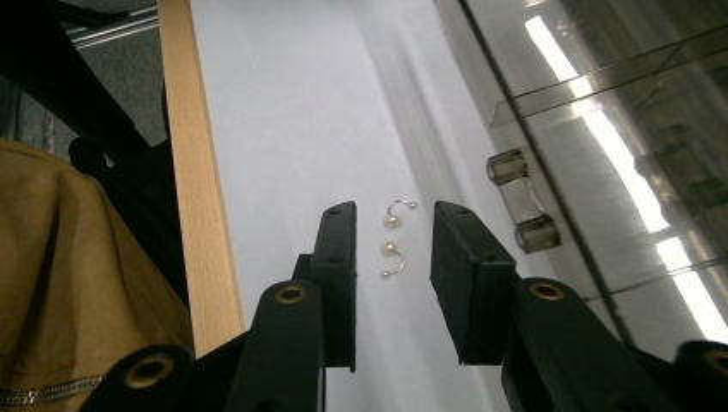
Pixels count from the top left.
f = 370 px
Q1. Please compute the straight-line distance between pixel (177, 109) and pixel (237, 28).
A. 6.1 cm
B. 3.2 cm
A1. A

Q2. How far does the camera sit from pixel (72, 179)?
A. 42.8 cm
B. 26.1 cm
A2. B

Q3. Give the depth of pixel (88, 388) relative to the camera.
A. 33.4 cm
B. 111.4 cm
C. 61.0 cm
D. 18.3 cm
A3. D

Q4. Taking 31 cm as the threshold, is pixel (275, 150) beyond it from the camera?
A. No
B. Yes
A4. A

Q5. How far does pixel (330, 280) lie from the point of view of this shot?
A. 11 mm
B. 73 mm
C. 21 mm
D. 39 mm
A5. B

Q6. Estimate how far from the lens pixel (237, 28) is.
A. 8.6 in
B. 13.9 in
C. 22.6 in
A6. A

